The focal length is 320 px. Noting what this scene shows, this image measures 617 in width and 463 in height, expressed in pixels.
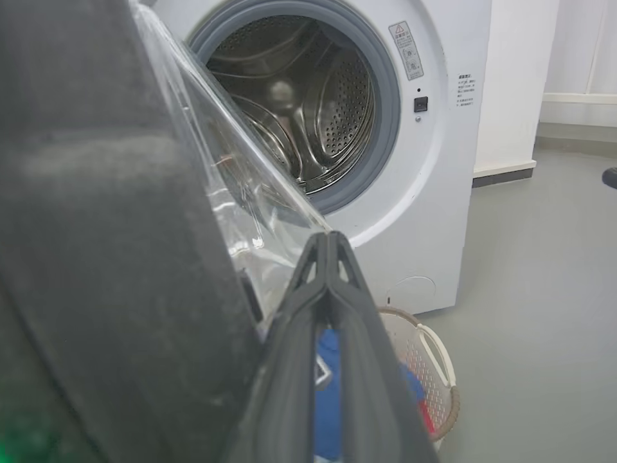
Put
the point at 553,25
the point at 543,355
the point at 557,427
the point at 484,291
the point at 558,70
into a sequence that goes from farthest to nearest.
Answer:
1. the point at 558,70
2. the point at 553,25
3. the point at 484,291
4. the point at 543,355
5. the point at 557,427

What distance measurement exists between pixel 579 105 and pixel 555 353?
1516 mm

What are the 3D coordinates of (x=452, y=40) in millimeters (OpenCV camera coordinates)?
(205, -273, 422)

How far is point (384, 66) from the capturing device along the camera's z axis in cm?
45.1

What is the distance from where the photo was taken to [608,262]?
76.1cm

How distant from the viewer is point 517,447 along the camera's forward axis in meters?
0.472

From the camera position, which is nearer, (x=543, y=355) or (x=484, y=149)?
(x=543, y=355)

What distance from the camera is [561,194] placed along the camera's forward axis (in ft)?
3.554

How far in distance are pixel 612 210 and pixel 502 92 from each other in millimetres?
547

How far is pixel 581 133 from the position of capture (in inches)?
55.69

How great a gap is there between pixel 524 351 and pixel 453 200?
35.1cm

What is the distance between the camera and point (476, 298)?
2.446 ft

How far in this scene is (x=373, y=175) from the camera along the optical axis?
21.13 inches

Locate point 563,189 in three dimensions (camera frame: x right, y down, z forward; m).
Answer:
(0.975, -0.161, 1.112)

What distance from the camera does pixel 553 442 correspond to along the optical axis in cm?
46.4

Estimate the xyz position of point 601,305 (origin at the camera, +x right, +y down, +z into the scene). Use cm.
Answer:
(67.0, 17.2, 65.7)

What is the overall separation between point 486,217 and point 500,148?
12.88 inches

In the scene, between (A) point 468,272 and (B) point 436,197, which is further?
(A) point 468,272

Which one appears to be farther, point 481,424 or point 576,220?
point 576,220

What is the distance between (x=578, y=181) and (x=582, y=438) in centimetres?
107.1

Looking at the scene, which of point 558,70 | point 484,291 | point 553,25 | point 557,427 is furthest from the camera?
point 558,70

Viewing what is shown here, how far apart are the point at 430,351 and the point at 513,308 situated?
0.334 meters

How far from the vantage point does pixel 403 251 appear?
0.605 metres
